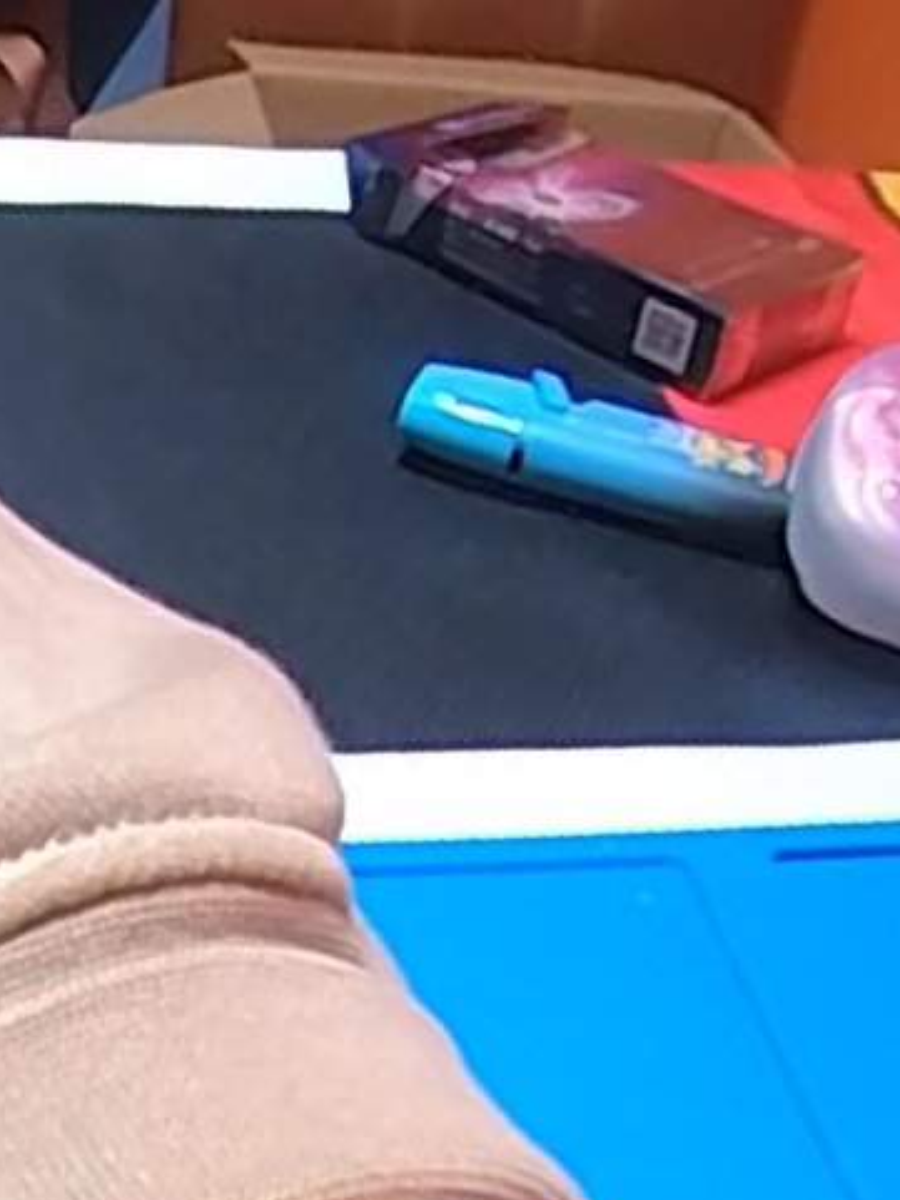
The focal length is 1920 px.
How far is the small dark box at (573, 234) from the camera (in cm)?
41.4
